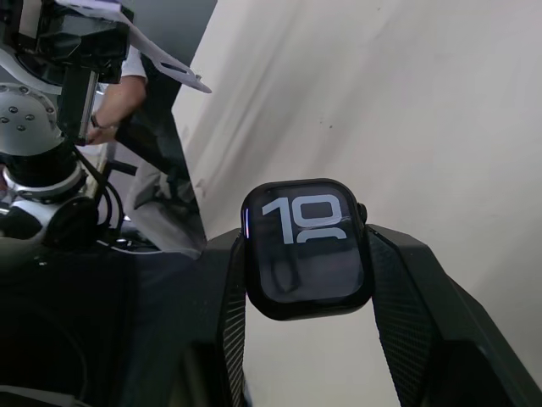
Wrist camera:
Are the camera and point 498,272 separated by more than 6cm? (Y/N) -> Y
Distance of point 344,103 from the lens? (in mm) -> Maybe 230mm.
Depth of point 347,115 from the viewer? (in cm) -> 22cm or so.
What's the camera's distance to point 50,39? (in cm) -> 19cm or so.
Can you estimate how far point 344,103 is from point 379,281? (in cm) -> Roughly 17cm in a straight line.
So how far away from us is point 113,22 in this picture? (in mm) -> I'd say 184mm.
